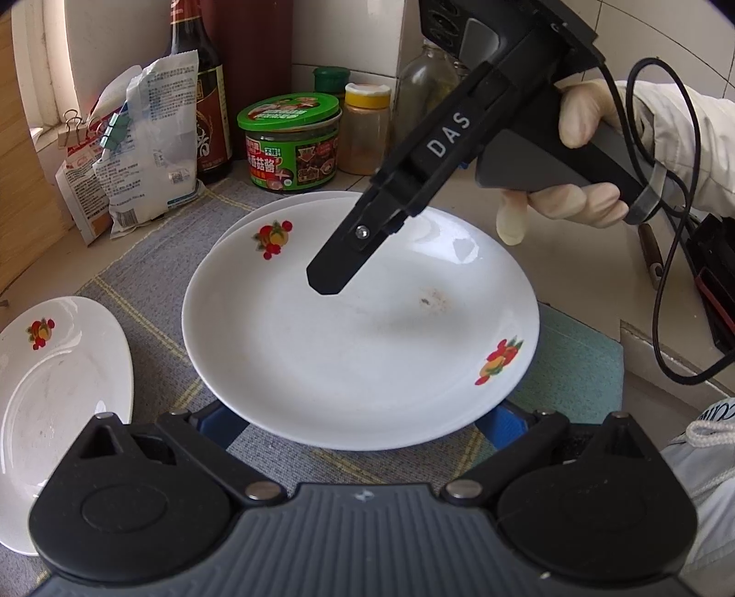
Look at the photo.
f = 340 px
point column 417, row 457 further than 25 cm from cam nope
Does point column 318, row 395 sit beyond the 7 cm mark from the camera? yep
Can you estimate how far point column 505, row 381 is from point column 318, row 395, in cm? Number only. 7.8
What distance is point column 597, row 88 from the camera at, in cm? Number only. 12.4
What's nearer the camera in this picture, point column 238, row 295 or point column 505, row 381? point column 505, row 381
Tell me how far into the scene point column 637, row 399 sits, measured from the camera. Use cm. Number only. 26.8
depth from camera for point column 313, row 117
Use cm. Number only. 27.0
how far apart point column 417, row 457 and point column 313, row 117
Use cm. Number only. 27.9
